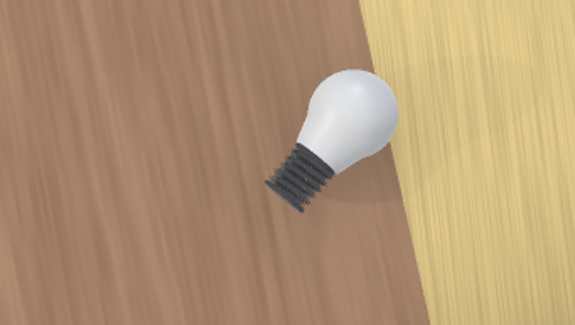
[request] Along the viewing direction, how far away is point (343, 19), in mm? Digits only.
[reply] 274
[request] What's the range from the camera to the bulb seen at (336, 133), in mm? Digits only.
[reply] 249
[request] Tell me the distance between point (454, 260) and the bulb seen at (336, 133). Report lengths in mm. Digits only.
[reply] 51
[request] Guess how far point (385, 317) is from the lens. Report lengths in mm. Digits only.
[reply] 264
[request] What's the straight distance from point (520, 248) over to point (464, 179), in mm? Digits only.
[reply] 24
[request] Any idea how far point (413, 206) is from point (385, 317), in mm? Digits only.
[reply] 32
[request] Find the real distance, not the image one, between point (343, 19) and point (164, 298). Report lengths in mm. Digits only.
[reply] 94
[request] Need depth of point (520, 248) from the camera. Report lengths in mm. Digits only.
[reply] 266
